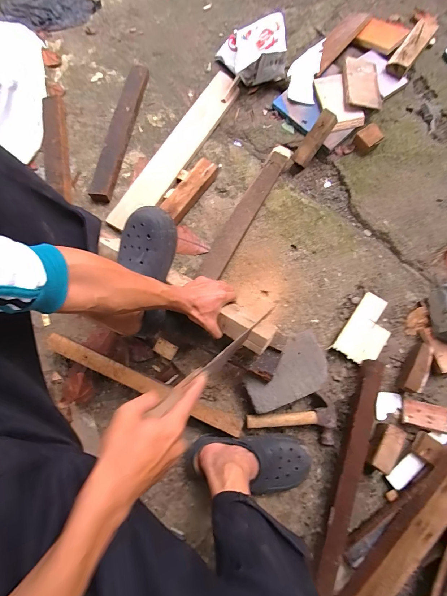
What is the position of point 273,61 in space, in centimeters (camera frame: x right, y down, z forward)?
(15.3, -72.7, 88.9)

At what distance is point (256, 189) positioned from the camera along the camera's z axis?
0.822 metres

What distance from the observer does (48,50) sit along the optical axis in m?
1.032

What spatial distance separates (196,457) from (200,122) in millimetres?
954

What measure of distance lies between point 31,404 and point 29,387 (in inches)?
0.89

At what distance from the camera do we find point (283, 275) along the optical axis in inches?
31.26

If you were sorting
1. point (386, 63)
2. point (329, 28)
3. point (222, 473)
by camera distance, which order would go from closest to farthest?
point (222, 473), point (386, 63), point (329, 28)

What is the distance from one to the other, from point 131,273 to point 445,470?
2.327ft

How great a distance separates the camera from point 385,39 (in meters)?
1.004

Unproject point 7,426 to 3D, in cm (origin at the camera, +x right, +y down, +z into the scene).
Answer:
(-25.7, 15.3, 34.4)

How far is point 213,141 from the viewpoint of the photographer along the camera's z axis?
3.029 feet

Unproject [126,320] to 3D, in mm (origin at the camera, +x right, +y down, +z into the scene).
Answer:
(-185, 43, 550)

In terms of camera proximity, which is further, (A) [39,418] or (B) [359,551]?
(B) [359,551]

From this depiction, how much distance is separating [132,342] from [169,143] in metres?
0.627

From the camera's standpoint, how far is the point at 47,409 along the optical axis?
385mm

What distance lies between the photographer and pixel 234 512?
45.7 centimetres

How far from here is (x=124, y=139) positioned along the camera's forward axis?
35.72 inches

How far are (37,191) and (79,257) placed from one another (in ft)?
0.350

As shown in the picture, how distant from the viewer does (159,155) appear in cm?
89.8

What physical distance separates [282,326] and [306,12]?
3.870 ft

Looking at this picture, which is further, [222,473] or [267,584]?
[222,473]

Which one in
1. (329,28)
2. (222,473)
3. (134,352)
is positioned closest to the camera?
(222,473)

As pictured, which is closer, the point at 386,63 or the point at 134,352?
the point at 134,352
